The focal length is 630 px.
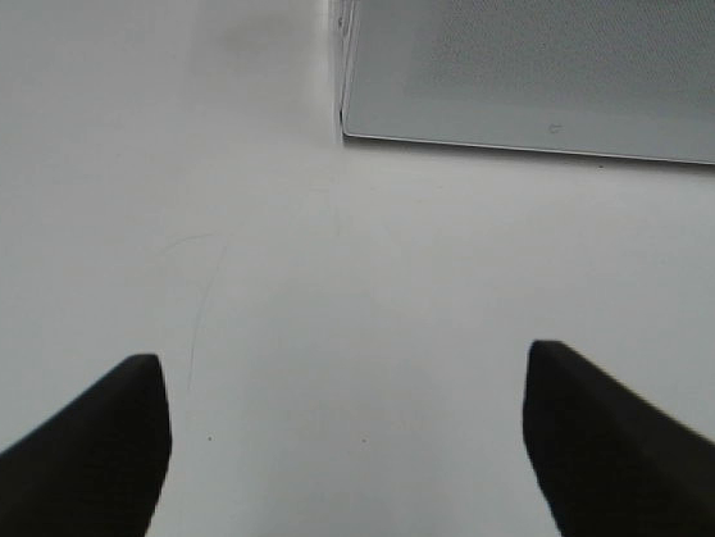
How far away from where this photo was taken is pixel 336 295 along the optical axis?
35.7 centimetres

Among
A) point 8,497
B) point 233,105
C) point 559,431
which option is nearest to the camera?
point 8,497

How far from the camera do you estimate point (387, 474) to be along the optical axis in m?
0.299

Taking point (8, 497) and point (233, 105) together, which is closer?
point (8, 497)

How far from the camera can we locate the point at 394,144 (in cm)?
44.1

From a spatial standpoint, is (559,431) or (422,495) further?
(422,495)

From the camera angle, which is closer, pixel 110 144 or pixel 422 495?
pixel 422 495

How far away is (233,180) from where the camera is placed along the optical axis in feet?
1.329

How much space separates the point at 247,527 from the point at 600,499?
218mm

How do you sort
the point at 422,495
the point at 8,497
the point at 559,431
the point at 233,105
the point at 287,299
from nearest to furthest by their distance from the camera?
the point at 8,497 < the point at 559,431 < the point at 422,495 < the point at 287,299 < the point at 233,105

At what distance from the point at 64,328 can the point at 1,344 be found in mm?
29

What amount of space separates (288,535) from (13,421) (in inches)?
5.46

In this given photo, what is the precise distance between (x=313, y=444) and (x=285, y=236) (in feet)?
0.425

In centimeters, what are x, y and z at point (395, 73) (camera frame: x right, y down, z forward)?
(2.4, -12.3, 39.5)

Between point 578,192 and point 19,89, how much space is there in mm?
394

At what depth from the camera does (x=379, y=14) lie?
362mm

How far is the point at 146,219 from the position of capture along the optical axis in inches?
14.86

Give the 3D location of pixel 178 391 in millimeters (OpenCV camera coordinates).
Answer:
(-88, 60, 313)

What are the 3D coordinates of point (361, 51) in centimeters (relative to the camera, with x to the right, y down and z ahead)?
(0.3, -13.2, 38.2)

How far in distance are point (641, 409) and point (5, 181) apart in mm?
395

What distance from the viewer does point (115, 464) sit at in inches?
3.82

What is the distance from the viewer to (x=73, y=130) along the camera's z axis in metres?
0.420

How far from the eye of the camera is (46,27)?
490 millimetres
